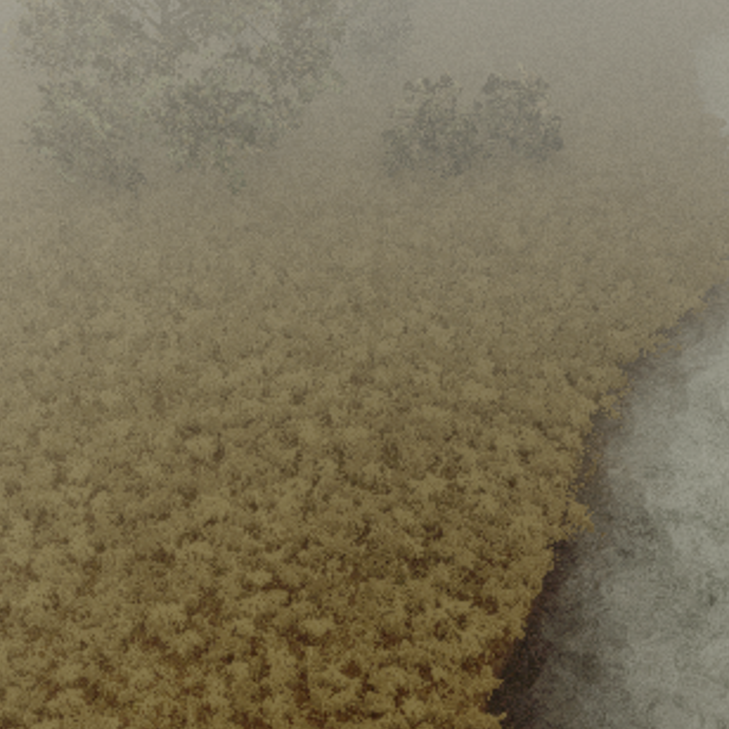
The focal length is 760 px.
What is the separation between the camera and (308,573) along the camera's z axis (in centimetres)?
1435

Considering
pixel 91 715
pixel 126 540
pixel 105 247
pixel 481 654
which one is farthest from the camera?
pixel 105 247

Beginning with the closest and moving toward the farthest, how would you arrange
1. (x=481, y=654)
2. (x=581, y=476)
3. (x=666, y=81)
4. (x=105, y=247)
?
(x=481, y=654), (x=581, y=476), (x=105, y=247), (x=666, y=81)

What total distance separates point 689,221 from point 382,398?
15332 mm

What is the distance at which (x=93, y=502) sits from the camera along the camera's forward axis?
49.2 feet

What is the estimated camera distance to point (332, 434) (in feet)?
58.3

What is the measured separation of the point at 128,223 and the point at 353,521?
14.9 m

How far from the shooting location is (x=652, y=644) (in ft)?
46.9

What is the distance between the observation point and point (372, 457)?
17.0m

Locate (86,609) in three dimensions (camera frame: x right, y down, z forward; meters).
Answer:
(-5.07, 4.46, 13.01)

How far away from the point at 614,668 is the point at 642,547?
319cm

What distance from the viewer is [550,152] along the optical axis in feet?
106

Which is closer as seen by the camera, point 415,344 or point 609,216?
point 415,344

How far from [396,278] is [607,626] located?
12.7 meters

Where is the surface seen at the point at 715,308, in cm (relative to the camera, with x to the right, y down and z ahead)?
(1038, -158, 2424)

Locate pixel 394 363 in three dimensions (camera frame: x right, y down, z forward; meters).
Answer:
(0.68, 0.02, 20.07)

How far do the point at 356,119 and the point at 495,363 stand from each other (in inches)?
689

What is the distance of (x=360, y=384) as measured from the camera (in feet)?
64.5

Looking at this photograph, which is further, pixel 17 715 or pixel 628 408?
pixel 628 408

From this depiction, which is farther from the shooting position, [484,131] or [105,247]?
[484,131]
